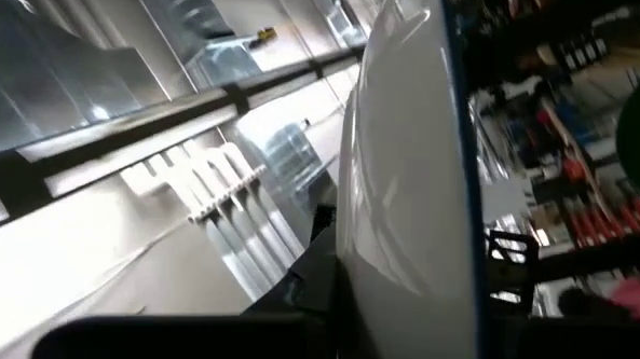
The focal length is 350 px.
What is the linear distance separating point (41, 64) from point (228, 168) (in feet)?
3.51

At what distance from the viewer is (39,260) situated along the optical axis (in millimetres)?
1645

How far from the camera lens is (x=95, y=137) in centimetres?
137.2

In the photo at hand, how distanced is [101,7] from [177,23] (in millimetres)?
479

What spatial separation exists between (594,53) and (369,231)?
6.898ft

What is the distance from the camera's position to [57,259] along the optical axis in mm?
1700

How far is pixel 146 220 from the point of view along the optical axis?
2080 mm

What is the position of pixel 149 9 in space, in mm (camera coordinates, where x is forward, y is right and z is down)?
(2669, -1288, -1288)

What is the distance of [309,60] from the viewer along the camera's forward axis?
119.24 inches

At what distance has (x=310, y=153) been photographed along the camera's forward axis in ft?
10.12

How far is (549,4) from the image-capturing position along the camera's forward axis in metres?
0.47

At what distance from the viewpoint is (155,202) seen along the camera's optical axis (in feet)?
7.09

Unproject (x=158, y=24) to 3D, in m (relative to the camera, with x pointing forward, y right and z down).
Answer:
(2.698, -1.236, -1.186)

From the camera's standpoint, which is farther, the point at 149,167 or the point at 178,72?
the point at 178,72

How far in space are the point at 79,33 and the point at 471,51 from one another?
8.124 feet

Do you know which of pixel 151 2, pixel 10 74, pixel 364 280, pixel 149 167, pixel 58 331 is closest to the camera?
pixel 58 331

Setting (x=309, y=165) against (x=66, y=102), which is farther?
(x=309, y=165)

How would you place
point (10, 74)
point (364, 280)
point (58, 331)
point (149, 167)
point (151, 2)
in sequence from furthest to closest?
point (151, 2) > point (149, 167) > point (10, 74) > point (364, 280) > point (58, 331)

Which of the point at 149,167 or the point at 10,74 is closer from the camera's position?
the point at 10,74

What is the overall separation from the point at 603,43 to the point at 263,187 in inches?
81.34

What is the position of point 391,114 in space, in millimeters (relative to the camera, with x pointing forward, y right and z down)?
(73, 15, -14)

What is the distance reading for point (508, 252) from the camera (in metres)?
0.26

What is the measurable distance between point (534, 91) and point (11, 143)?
241.6 cm
